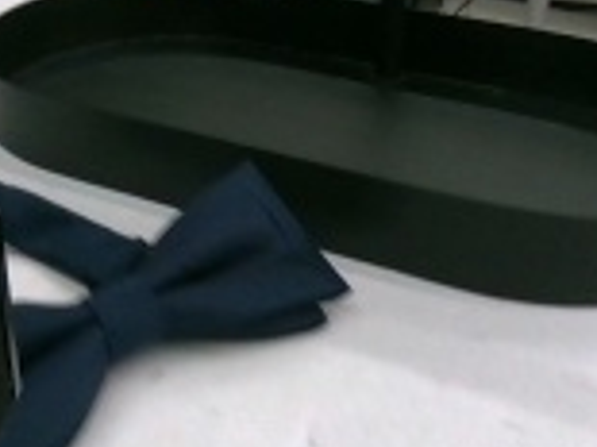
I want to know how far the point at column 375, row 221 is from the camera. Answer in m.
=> about 0.246 m
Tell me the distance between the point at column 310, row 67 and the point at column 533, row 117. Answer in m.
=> about 0.104 m
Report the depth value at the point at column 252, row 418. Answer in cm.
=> about 19.7 cm
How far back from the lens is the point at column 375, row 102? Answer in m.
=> about 0.360 m
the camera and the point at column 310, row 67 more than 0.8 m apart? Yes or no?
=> no
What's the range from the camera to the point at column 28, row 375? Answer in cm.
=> about 18.4 cm
